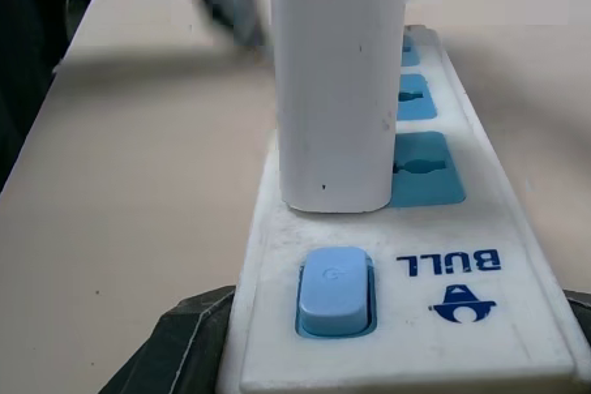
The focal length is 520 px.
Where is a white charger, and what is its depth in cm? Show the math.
Location: (337, 78)
Edge pixels: (275, 76), (399, 76)
Size in pixels = 399 - 275 = 124 px
Physical size ~ 2.1 cm
Distance from the camera = focal length * physical size / size in pixels = 520 * 2.1 / 124 = 8.8 cm
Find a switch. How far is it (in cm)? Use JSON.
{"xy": [334, 291], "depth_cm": 7.8}
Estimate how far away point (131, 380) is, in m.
0.066
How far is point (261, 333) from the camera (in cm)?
7.7
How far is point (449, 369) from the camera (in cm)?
7.0
